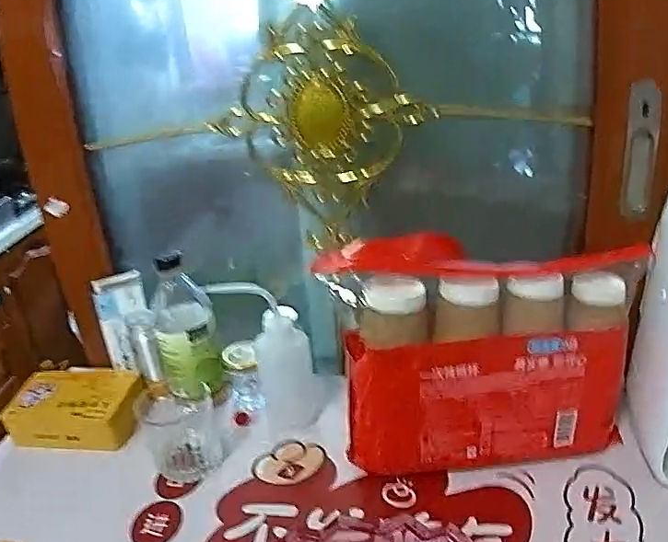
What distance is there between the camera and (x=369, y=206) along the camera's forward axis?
65.6 cm

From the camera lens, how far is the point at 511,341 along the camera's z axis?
1.593 ft

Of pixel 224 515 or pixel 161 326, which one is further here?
pixel 161 326

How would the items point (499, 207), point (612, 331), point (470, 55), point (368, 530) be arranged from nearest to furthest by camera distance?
point (368, 530)
point (612, 331)
point (470, 55)
point (499, 207)

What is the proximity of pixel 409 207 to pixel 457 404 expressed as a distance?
0.248 meters

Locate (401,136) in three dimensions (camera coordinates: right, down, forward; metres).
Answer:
(0.072, -0.152, 0.613)

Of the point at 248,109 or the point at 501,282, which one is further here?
the point at 248,109

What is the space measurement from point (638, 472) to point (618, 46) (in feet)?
1.491

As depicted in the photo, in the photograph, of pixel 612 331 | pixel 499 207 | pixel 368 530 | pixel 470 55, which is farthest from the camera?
pixel 499 207

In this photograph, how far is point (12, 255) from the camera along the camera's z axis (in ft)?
5.221

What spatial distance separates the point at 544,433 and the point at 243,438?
333 millimetres

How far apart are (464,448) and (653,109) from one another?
0.421 meters

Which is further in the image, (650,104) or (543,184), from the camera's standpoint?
(543,184)

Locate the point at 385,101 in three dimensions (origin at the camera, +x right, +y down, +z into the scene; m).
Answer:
(0.054, -0.190, 0.601)

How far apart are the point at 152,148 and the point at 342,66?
253mm

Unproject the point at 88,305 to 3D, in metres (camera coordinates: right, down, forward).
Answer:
(-0.346, 0.034, 0.747)

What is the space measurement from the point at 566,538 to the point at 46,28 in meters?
0.809

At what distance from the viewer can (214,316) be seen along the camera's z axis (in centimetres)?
69.0

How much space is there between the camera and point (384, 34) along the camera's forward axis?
57.4cm

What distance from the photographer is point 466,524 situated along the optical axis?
18.69 inches

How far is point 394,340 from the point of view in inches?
19.22

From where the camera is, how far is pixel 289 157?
0.649 m

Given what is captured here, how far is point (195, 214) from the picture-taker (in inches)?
27.72
